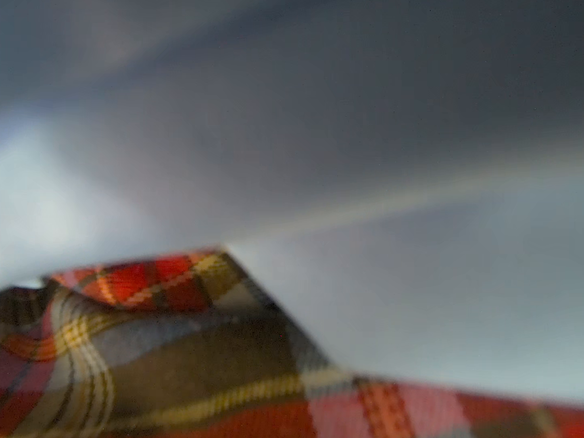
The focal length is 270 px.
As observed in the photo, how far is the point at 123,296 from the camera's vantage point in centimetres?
5.9

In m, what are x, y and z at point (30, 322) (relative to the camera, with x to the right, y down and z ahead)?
(-0.076, 0.028, 0.069)

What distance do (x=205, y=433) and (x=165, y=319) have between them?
0.02 m

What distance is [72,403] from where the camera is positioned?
0.196 ft

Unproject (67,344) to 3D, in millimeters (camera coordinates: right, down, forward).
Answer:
(-58, 30, 63)

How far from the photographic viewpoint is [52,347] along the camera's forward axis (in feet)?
0.22

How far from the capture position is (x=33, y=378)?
0.202 feet

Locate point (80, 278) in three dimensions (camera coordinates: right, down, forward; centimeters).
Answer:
(-5.4, 1.4, 6.2)

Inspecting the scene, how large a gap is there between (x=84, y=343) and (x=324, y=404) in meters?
0.06

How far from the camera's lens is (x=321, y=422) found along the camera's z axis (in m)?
0.05

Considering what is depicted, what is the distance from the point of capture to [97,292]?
2.38 inches

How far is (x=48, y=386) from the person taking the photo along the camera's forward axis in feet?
0.20

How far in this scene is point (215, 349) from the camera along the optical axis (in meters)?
0.05

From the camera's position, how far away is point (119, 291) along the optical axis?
0.06 m
